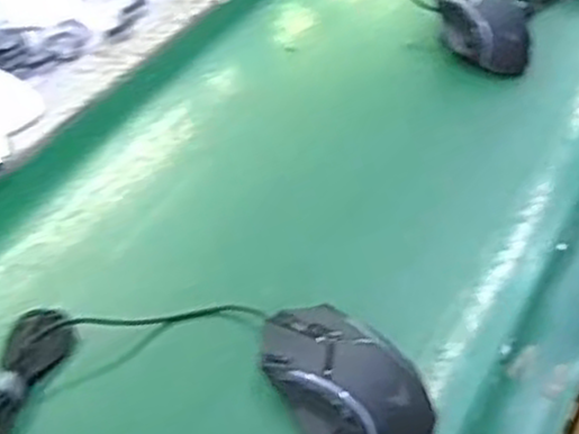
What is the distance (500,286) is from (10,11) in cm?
50.1

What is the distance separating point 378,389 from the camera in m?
0.482

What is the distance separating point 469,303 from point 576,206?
0.431 ft

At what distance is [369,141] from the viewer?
2.295 feet

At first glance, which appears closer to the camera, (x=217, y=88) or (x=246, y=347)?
(x=246, y=347)

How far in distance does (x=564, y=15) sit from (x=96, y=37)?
0.441m

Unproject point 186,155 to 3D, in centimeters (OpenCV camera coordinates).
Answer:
(-8.0, -4.8, 68.3)

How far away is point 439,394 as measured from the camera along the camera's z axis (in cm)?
51.6

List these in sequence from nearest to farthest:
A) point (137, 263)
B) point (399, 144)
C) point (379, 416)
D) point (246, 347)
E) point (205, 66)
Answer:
point (379, 416)
point (246, 347)
point (137, 263)
point (399, 144)
point (205, 66)

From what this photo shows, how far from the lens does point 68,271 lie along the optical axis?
1.935 ft

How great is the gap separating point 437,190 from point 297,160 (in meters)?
0.115

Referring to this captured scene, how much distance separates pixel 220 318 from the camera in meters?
0.558

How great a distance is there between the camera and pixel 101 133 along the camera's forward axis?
2.296ft

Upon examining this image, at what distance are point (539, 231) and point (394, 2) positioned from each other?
1.010 feet

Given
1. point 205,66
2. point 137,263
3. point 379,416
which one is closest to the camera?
point 379,416

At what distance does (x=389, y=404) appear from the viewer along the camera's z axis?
0.479m

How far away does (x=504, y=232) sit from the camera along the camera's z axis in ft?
2.045

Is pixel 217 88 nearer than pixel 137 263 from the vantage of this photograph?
No

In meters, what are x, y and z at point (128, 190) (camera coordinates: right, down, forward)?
(-0.119, -0.019, 0.650)

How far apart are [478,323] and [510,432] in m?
0.089

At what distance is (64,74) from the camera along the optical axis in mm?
749

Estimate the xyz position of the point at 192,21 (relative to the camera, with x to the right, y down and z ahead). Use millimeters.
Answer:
(-90, -184, 826)

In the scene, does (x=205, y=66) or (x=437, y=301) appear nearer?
(x=437, y=301)
